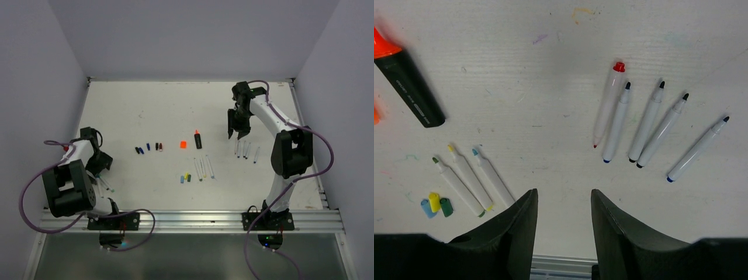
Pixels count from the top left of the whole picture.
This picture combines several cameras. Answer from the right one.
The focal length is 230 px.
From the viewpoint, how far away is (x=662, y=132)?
214 millimetres

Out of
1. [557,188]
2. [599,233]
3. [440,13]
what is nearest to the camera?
[599,233]

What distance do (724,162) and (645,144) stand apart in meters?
0.085

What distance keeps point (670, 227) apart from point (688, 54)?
0.236 metres

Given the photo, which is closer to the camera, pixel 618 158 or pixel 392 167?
pixel 618 158

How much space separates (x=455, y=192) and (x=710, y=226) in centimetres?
33.5

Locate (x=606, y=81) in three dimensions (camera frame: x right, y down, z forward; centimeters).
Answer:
(3.5, -5.2, 19.3)

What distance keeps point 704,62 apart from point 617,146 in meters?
0.104

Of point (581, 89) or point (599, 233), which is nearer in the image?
point (599, 233)

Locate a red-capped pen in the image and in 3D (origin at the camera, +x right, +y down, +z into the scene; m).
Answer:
(609, 103), at (0.038, -0.035, 0.199)

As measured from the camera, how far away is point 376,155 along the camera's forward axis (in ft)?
0.918

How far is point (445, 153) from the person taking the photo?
0.265 meters

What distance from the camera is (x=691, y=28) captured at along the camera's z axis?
16.2cm

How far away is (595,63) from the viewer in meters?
0.184

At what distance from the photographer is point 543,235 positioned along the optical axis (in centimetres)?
35.7

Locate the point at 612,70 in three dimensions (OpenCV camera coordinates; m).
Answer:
(0.037, -0.058, 0.181)

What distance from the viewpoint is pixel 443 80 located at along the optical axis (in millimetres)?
207

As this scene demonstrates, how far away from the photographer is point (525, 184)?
11.22 inches
